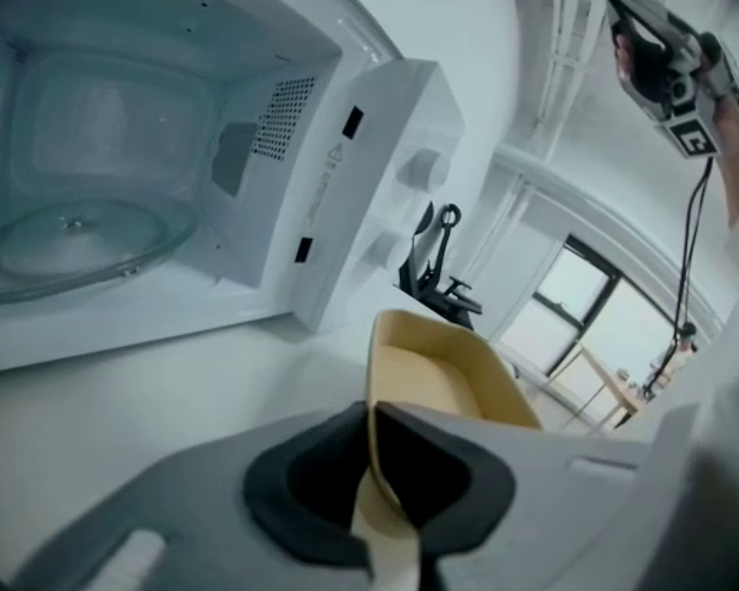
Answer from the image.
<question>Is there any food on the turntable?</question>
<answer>No, it's empty.</answer>
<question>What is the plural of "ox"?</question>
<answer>Oxen</answer>
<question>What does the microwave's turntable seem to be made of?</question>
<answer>Clear glass</answer>
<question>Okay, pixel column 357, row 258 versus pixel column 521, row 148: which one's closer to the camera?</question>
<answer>Pixel column 357, row 258</answer>
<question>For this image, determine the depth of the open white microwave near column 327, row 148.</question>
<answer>13.6 centimetres</answer>
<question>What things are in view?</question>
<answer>There is a microwave, a yellow container held by black gripper fingers, some black utensils, a hand holding a device, a window, a wooden table and a person in the background.</answer>
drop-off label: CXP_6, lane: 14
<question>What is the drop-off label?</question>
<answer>The drop-off label is CXP_6.</answer>
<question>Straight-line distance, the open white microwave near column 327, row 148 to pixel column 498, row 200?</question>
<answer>307.4 centimetres</answer>
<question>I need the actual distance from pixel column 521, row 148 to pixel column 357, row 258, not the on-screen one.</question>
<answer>327.5 centimetres</answer>
